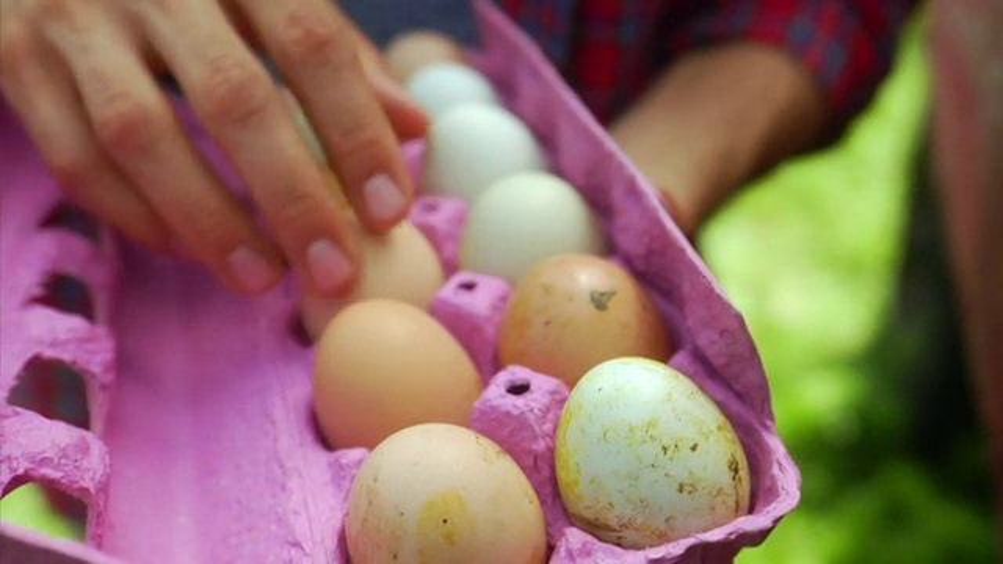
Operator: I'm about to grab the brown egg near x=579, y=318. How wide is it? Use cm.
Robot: The estimated width of the brown egg near x=579, y=318 is 4 centimetres.
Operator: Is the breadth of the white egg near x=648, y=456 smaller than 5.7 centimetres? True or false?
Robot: True
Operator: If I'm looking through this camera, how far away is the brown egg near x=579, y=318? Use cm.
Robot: The distance from the camera to the brown egg near x=579, y=318 is 48 centimetres.
